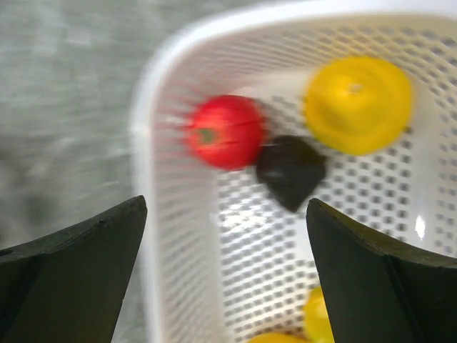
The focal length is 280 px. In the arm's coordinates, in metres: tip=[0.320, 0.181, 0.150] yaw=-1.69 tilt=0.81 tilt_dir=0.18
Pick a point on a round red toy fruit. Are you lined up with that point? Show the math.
Round red toy fruit: at (226, 130)
Going straight down, the gripper lands at: (258, 182)
Offset right in the picture ≈ -0.019 m
Offset up in the picture ≈ 0.041 m
Picture right, in the arm's axes = (cos(yaw), sin(yaw)) = (cos(-1.69), sin(-1.69)) = (-0.119, -0.993)
Picture up, in the arm's axes = (-sin(yaw), cos(yaw)) = (0.993, -0.119)
Move = offset right × picture right + offset up × picture up = -0.019 × (-0.119, -0.993) + 0.041 × (0.993, -0.119) = (0.043, 0.014) m
New position = tip + move = (0.320, 0.181) + (0.043, 0.014) = (0.363, 0.195) m
Distance to move = √(0.043² + 0.014²) = 0.045 m
Lined up (within 0.02 m)? 0.045 ≥ 0.02, so no
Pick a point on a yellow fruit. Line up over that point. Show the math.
Yellow fruit: at (359, 96)
Going straight down, the gripper lands at: (258, 182)
Offset right in the picture ≈ 0.068 m
Offset up in the picture ≈ 0.060 m
Picture right, in the arm's axes = (cos(yaw), sin(yaw)) = (cos(-1.69), sin(-1.69)) = (-0.119, -0.993)
Picture up, in the arm's axes = (-sin(yaw), cos(yaw)) = (0.993, -0.119)
Move = offset right × picture right + offset up × picture up = 0.068 × (-0.119, -0.993) + 0.060 × (0.993, -0.119) = (0.051, -0.075) m
New position = tip + move = (0.320, 0.181) + (0.051, -0.075) = (0.371, 0.106) m
Distance to move = √(0.051² + (-0.075)²) = 0.091 m
Lined up to begin with (within 0.02 m)? 0.091 ≥ 0.02, so no
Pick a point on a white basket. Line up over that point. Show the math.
White basket: at (229, 269)
Going straight down, the gripper lands at: (258, 182)
Offset right in the picture ≈ -0.039 m
Offset up in the picture ≈ -0.100 m
Picture right, in the arm's axes = (cos(yaw), sin(yaw)) = (cos(-1.69), sin(-1.69)) = (-0.119, -0.993)
Picture up, in the arm's axes = (-sin(yaw), cos(yaw)) = (0.993, -0.119)
Move = offset right × picture right + offset up × picture up = -0.039 × (-0.119, -0.993) + (-0.100) × (0.993, -0.119) = (-0.095, 0.051) m
New position = tip + move = (0.320, 0.181) + (-0.095, 0.051) = (0.225, 0.232) m
Distance to move = √((-0.095)² + 0.051²) = 0.108 m
Lined up to begin with (within 0.02 m)? 0.108 ≥ 0.02, so no
